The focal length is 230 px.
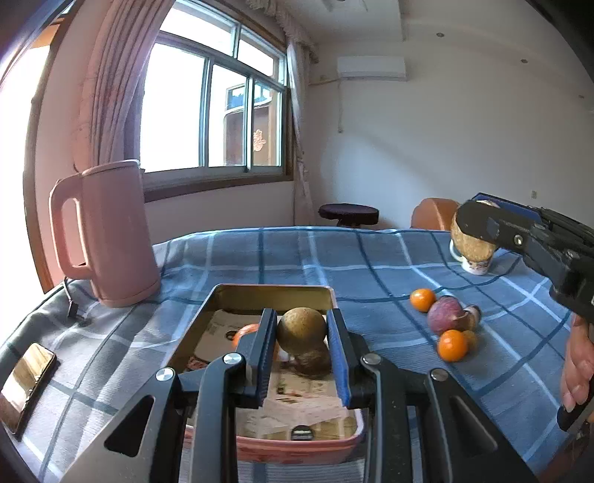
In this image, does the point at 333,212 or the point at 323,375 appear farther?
the point at 333,212

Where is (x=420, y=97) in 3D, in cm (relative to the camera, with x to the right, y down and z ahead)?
(136.0, -177.5, 182.7)

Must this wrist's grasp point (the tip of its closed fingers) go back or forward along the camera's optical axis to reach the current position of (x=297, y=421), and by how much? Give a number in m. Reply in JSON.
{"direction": "forward", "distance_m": 0.021}

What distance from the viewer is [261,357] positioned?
0.270 feet

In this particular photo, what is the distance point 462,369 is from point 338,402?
0.488 ft

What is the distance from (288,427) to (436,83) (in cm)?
302.7

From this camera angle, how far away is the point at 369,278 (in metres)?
0.399

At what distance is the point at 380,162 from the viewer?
7.600ft

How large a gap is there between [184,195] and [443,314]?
4.446 feet

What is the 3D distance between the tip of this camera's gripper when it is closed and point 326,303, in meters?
0.160

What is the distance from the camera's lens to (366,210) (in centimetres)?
217.9

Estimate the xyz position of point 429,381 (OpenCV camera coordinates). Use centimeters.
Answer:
(4.5, 4.4, 6.1)

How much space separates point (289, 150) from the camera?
2316 mm

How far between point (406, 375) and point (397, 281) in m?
0.346

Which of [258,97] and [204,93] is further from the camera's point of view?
[258,97]

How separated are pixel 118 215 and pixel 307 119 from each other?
2748 millimetres

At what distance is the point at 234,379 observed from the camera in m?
0.071

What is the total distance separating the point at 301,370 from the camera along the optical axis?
0.188 meters

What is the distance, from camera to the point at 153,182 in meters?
1.020

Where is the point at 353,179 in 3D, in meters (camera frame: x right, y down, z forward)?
(0.632, -0.895, 2.511)

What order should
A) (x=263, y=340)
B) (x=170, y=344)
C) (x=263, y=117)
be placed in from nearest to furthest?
1. (x=263, y=340)
2. (x=170, y=344)
3. (x=263, y=117)

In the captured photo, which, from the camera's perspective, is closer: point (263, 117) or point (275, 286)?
point (275, 286)

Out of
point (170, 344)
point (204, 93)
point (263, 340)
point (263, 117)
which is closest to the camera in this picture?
point (263, 340)

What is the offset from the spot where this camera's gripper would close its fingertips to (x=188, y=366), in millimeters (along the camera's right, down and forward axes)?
(-109, 75, 57)

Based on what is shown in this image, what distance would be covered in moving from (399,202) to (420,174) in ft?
1.369

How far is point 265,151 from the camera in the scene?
83.83 inches

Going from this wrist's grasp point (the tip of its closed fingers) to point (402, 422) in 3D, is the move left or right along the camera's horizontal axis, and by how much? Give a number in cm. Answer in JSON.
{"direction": "right", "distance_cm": 2.9}
